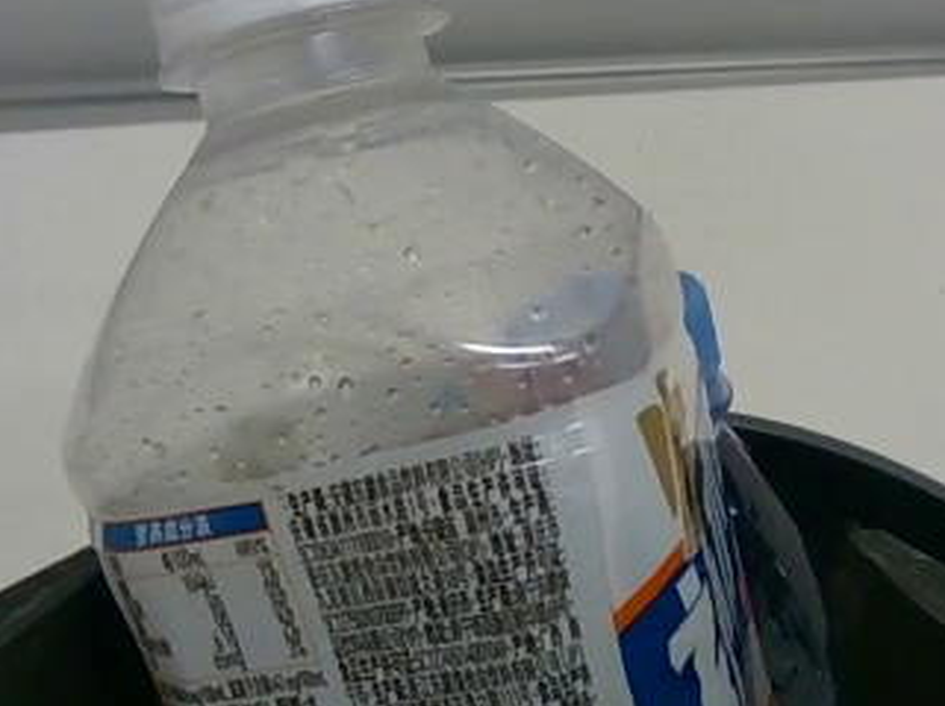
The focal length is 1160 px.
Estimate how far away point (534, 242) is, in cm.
11.6
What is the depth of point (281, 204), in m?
0.12
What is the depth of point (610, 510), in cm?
10.7
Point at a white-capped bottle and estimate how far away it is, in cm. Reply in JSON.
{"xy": [393, 439], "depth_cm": 10.5}
